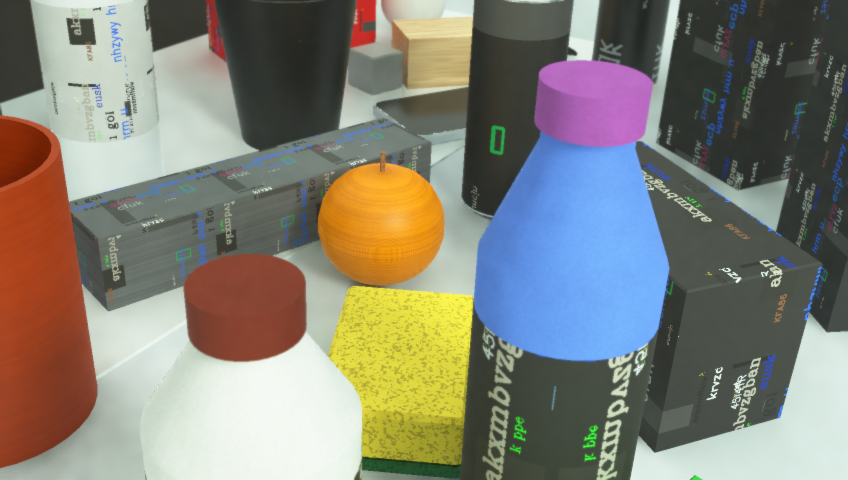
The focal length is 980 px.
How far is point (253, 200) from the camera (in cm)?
49.5
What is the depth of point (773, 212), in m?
0.590
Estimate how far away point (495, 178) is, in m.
0.550
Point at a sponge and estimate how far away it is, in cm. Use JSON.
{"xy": [407, 376], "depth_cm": 38.7}
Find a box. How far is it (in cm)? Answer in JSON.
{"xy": [223, 209], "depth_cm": 48.5}
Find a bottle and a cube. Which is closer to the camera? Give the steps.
Bottle: at (568, 290), depth ≈ 26.1 cm
Cube: at (375, 68), depth ≈ 71.9 cm
Compare the depths: 26.1 < 71.9
Closer to the camera: bottle
